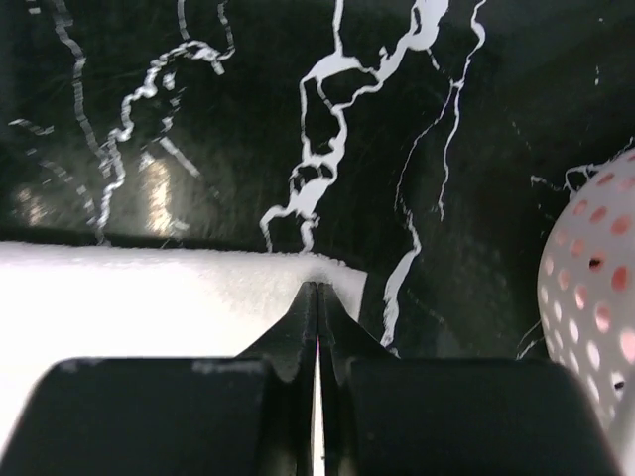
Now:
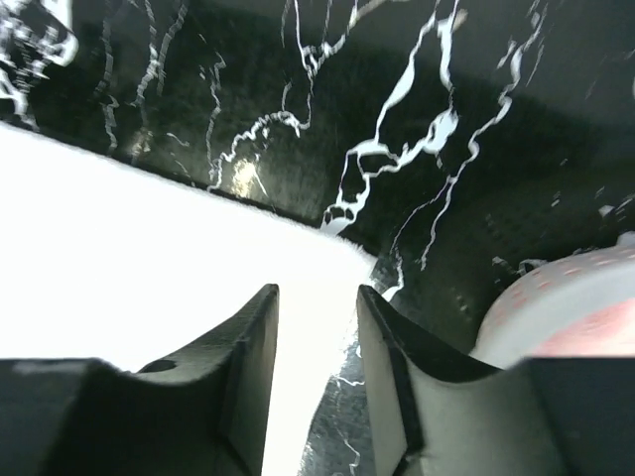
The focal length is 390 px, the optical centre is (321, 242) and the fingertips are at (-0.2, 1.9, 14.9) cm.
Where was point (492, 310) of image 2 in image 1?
[554, 247]
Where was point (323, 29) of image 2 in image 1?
out of view
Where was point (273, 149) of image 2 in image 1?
[188, 104]
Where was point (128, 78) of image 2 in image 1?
out of view
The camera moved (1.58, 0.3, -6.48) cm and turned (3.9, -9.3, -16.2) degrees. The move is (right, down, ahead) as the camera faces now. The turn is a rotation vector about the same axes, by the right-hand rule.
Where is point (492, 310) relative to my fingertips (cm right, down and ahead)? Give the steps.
Same point in image 1: (554, 247)
Lens distortion: small
Without the rotation = (554, 247) rotated by (-3.9, 9.3, 16.2) degrees = (635, 359)
Shift in x = 635 - 492 = 143 px
Pixels from centre = 635 - 321 = 314 px
Depth = (focal length · move right - pixels from centre · move ahead) / shift = (390 · 1.58 - 314 · (-6.48)) / 143 = (616.2 - (-2034.72)) / 143 = 2650.92 / 143 = 18.5 cm
Right of the camera = (x - centre x) · depth / focal length = (492 - 321) · 18.5 / 390 = 8.1 cm
Down from the camera = (y - centre y) · depth / focal length = (310 - 242) · 18.5 / 390 = 3.2 cm
Offset = (right, down, depth) - fingertips = (8.1, 3.2, 18.5) - (-0.2, 1.9, 14.9) = (8.3, 1.3, 3.6) cm
Would the fingertips close on that exact spot? no
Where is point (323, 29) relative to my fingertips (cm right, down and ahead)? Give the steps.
Same point in image 1: out of view, so can't triangulate
Depth ≈ 18.8 cm
Right of the camera = (x - centre x) · depth / focal length = (323 - 321) · 18.8 / 390 = 0.1 cm
Down from the camera = (y - centre y) · depth / focal length = (29 - 242) · 18.8 / 390 = -10.3 cm
Offset = (right, down, depth) - fingertips = (0.1, -10.3, 18.8) - (-0.2, 1.9, 14.9) = (0.3, -12.2, 3.9) cm
Would the fingertips close on that exact spot? no
